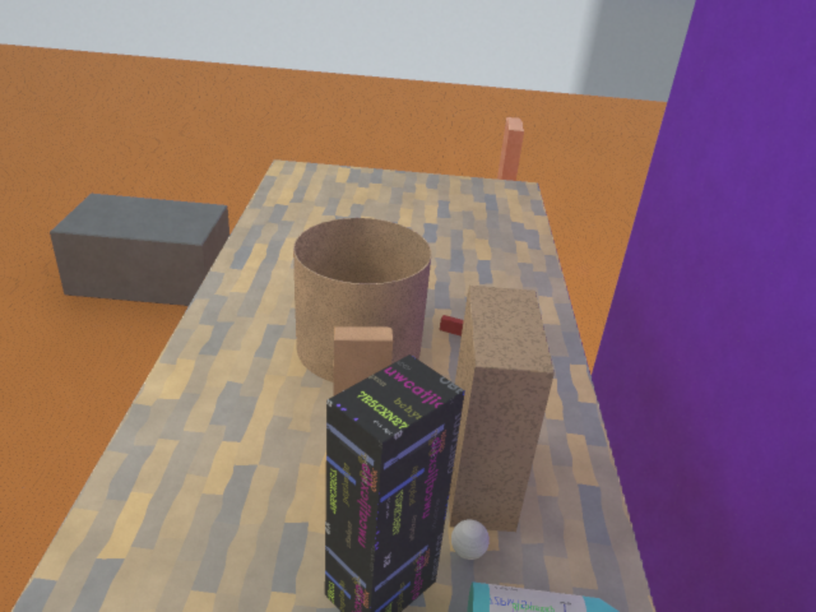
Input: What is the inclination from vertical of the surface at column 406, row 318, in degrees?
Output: 1
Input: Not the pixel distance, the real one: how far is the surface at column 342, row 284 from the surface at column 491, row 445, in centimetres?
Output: 29.0
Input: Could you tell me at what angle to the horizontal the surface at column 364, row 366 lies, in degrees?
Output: 90
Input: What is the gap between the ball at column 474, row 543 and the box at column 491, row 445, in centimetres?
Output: 1.0
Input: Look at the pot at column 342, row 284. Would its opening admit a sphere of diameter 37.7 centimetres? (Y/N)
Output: N
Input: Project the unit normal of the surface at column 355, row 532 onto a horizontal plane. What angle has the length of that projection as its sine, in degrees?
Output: 90
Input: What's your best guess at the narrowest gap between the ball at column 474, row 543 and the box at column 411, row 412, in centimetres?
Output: 3.3
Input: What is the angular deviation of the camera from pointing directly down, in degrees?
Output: 57
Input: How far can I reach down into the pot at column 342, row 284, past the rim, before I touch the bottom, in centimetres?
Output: 16.3
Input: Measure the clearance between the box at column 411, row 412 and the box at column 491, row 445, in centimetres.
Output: 6.1
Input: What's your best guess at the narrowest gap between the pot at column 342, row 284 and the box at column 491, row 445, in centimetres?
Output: 12.4
